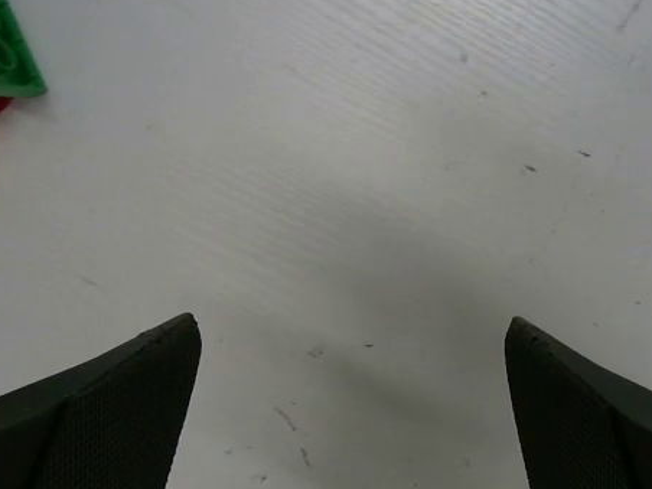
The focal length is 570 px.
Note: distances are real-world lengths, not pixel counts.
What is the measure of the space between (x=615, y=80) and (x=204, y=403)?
0.767ft

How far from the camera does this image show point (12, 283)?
0.288 metres

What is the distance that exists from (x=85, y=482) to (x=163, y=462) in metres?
0.036

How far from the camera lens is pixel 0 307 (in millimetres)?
292

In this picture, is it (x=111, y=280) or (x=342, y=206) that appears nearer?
(x=342, y=206)

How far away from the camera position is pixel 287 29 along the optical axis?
23.8 cm

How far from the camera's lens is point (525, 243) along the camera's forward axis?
9.22 inches

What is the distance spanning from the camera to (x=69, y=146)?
26.7cm

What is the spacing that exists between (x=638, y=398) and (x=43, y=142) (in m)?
0.265

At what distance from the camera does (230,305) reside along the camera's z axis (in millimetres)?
267

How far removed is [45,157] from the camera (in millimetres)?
271

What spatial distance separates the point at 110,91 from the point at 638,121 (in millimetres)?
223

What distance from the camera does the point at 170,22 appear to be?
9.73 inches

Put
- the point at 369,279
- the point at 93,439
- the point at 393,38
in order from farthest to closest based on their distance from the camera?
1. the point at 369,279
2. the point at 393,38
3. the point at 93,439

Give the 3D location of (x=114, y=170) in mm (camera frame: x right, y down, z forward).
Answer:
(-95, -33, 265)

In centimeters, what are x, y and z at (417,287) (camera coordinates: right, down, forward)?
(4.1, 1.9, 24.7)

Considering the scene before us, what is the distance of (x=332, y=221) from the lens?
24.9cm

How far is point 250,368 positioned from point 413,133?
13.3 centimetres

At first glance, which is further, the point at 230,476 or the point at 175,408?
the point at 230,476

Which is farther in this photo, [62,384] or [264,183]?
[264,183]

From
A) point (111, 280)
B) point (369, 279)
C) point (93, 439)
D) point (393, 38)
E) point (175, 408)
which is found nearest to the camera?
point (93, 439)

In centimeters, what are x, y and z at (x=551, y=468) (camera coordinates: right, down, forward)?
(4.4, 4.4, 10.6)

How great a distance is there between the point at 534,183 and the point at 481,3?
75 millimetres
